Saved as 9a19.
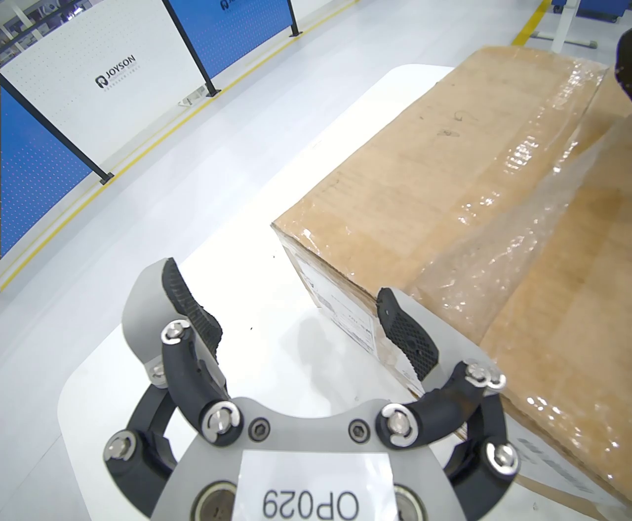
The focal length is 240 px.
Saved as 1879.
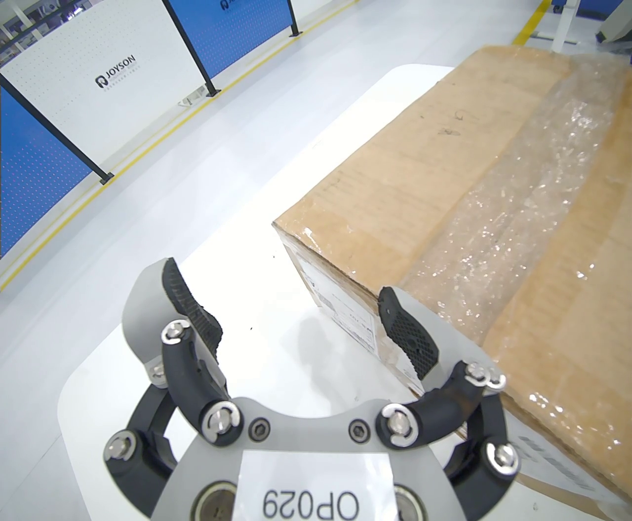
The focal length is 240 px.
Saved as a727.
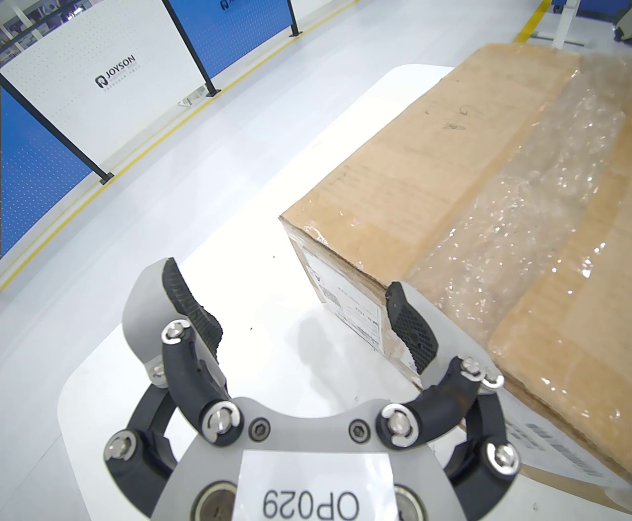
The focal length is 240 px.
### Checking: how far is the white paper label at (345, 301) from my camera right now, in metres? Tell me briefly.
0.17 m or so.

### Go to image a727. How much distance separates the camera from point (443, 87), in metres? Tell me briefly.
Around 0.20 m.

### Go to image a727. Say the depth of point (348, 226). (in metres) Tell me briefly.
Close to 0.13 m.

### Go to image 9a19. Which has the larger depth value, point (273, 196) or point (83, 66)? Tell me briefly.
Point (83, 66) is the farther one.

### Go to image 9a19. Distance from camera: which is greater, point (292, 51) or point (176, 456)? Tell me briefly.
My answer is point (292, 51).

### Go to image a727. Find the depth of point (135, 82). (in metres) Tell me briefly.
Estimated at 1.94 m.

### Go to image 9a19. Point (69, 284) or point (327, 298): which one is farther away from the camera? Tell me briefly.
Point (69, 284) lies farther out.

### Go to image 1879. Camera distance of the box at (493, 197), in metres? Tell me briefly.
Approximately 0.14 m.

